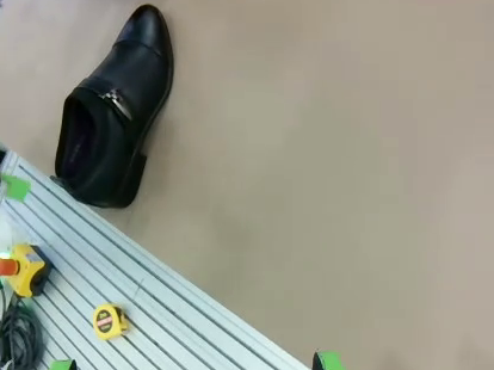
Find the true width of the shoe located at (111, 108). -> 0.104 meters
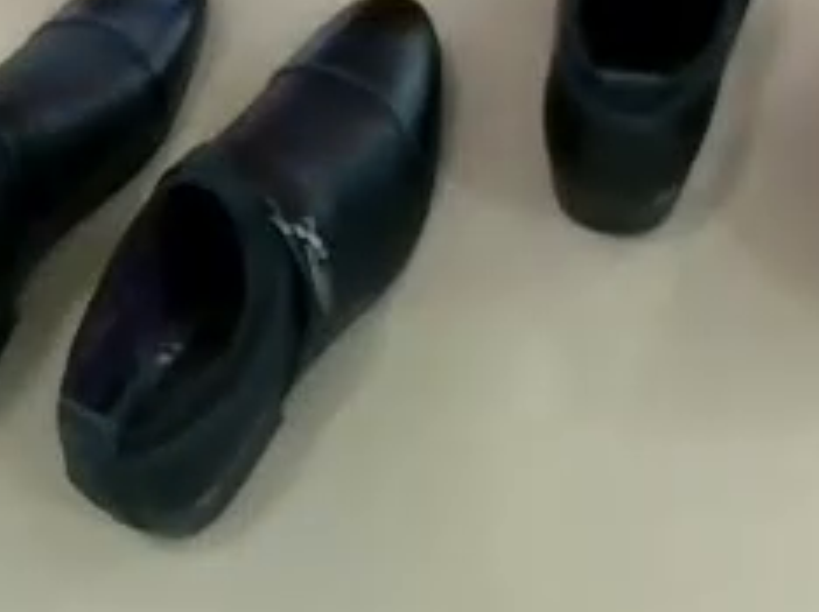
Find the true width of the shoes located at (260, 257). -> 0.095 meters
